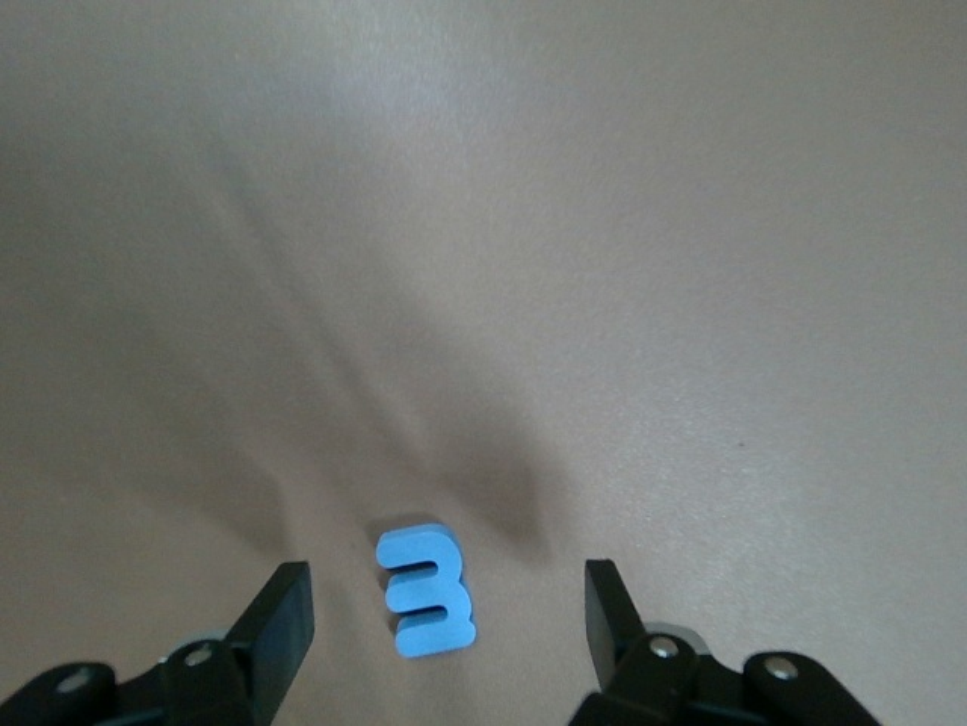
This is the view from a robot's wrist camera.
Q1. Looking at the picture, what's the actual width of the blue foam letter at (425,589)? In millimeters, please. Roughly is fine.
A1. 24

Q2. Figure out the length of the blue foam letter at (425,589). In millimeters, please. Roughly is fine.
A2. 38

